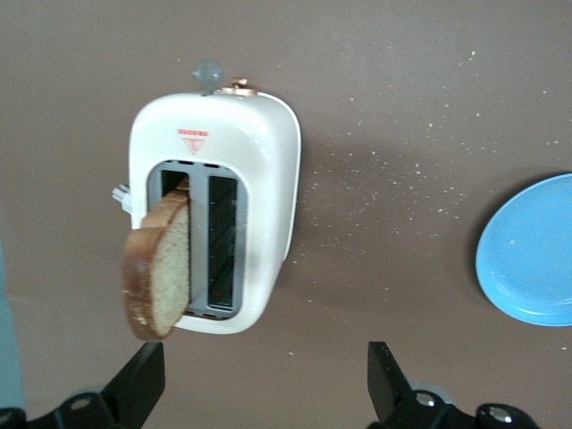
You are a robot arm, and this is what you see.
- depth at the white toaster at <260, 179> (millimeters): 276
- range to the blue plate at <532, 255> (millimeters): 424
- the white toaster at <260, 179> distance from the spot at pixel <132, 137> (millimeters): 109
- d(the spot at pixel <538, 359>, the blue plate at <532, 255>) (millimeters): 169
